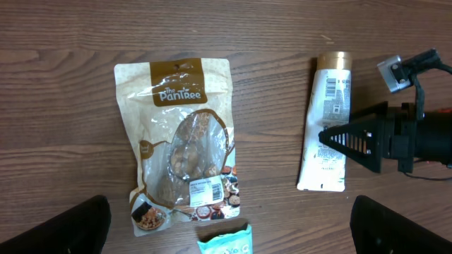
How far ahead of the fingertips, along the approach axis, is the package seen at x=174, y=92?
215 millimetres
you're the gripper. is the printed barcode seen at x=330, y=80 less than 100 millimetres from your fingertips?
no
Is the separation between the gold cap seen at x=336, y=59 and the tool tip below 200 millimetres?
no
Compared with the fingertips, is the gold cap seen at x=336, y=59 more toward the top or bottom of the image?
top
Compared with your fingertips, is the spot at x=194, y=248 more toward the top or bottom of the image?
bottom
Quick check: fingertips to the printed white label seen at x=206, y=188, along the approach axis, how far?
175 millimetres
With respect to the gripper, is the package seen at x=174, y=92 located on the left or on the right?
left
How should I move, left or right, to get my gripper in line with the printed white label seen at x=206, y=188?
left
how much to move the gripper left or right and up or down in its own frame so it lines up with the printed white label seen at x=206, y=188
left: 28 millimetres, down: 141 millimetres
